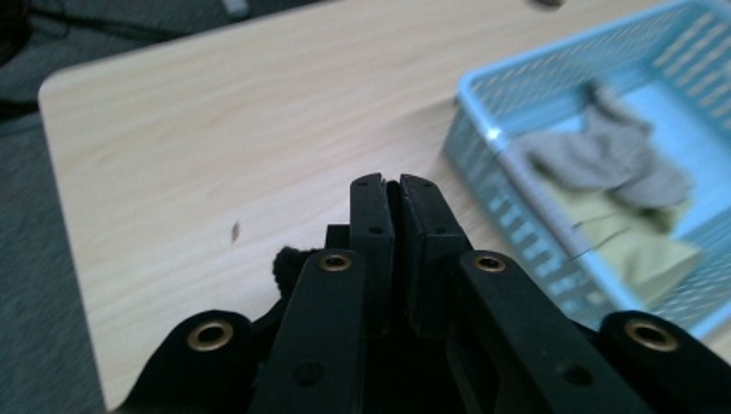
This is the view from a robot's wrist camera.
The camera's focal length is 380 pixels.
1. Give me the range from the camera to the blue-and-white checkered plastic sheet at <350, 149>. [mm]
The camera can't see the blue-and-white checkered plastic sheet from here.
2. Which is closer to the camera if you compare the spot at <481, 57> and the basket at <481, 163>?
The basket at <481, 163>
